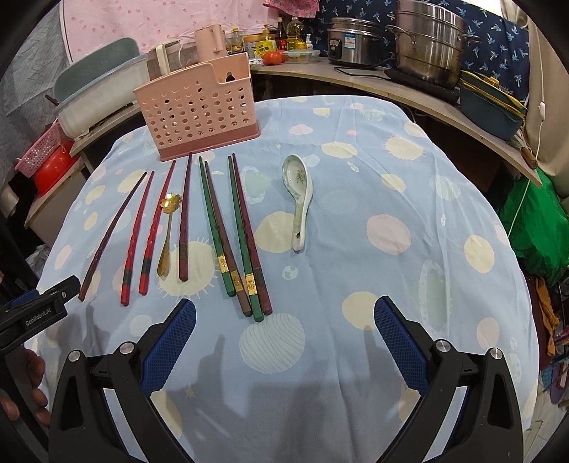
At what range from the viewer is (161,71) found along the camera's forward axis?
1.998 ft

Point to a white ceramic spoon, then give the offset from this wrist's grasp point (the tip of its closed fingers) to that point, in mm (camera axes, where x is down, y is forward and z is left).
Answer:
[298, 199], offset (-80, 105, -12)

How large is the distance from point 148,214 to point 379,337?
11.37 inches

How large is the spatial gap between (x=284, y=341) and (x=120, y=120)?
77.1 centimetres

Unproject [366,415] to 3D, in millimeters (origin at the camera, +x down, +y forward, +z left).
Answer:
(117, 105, -54)

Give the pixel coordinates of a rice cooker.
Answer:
[351, 41]

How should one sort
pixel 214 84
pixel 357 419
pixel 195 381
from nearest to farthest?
1. pixel 357 419
2. pixel 195 381
3. pixel 214 84

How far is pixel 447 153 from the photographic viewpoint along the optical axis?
528mm

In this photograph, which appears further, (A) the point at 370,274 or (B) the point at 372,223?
(B) the point at 372,223

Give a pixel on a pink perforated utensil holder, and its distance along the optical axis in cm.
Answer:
(199,110), 27.6 cm

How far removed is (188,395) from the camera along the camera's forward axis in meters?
0.12

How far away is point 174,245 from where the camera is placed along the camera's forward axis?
21.0 centimetres

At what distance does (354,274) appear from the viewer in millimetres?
176

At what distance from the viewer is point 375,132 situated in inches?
12.54

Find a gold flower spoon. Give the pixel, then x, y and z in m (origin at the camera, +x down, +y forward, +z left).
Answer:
(170, 204), at (-0.043, 0.244, 0.143)

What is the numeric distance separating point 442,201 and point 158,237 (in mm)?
336

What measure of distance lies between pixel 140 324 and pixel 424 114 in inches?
29.42

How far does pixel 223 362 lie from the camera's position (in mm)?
139

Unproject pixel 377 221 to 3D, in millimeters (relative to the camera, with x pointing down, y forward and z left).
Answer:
(-18, 206, -91)

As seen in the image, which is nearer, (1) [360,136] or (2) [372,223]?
(2) [372,223]

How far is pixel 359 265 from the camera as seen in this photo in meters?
0.18
